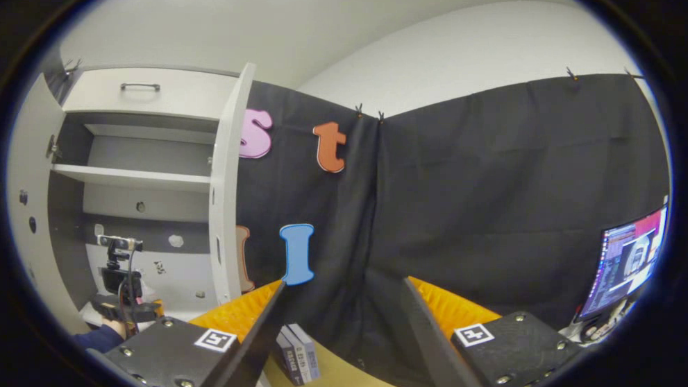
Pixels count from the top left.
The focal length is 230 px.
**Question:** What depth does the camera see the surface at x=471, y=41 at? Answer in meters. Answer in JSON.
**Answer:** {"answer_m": 1.004}

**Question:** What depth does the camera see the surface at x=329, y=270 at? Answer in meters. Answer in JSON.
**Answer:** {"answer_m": 1.000}

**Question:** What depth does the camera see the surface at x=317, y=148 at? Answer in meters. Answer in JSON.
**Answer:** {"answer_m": 0.995}

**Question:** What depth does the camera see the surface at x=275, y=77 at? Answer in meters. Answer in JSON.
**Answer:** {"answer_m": 2.144}

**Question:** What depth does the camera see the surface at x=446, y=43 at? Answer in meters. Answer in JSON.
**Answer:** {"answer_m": 1.135}

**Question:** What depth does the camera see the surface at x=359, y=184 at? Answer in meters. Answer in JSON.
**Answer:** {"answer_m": 1.104}

